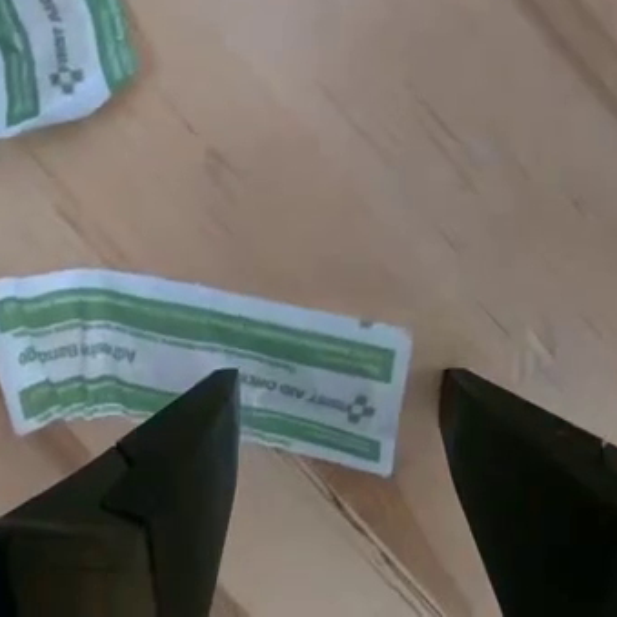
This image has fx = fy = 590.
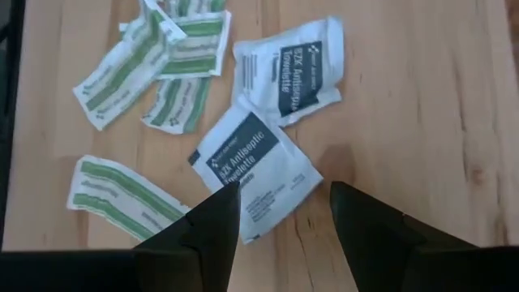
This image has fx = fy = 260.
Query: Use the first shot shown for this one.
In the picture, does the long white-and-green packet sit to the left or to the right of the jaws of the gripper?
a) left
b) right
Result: a
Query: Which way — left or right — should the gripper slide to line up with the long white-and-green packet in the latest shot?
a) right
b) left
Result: b
